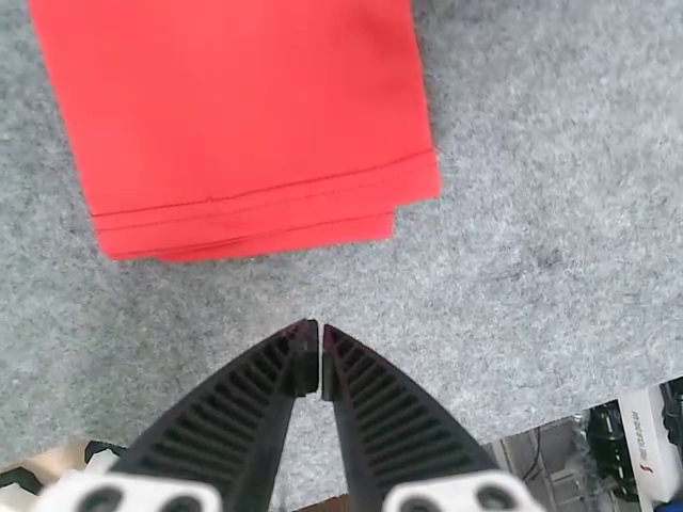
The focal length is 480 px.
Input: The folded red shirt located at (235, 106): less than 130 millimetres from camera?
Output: no
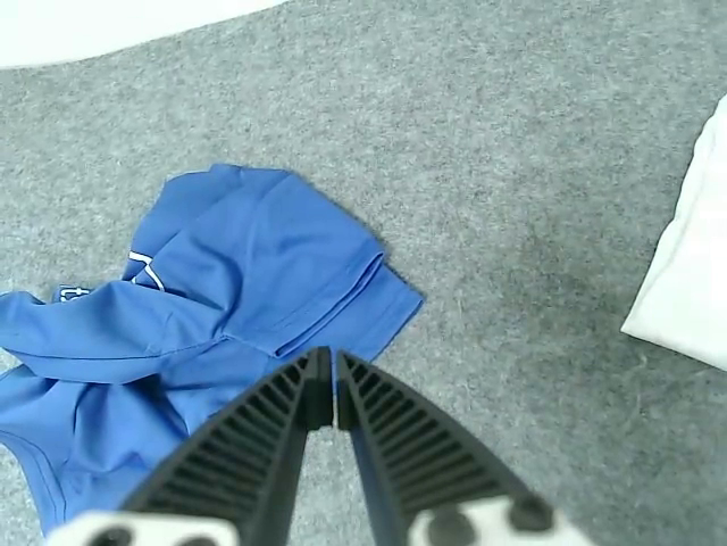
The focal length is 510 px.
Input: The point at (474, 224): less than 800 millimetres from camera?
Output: yes
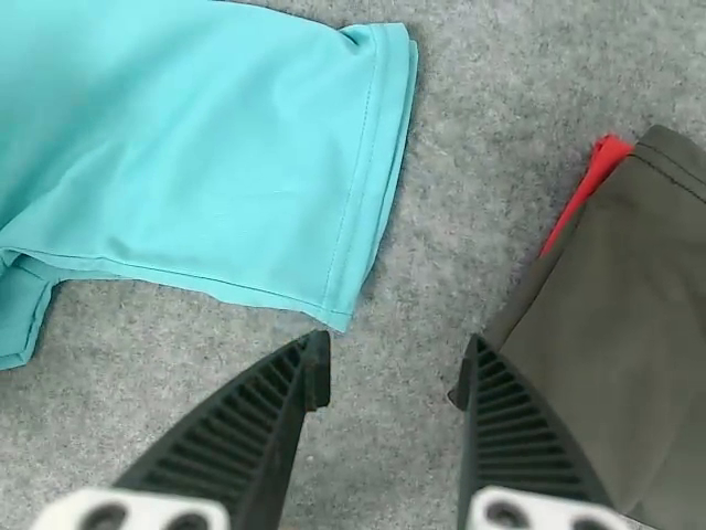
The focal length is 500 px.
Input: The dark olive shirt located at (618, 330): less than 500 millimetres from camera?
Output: yes
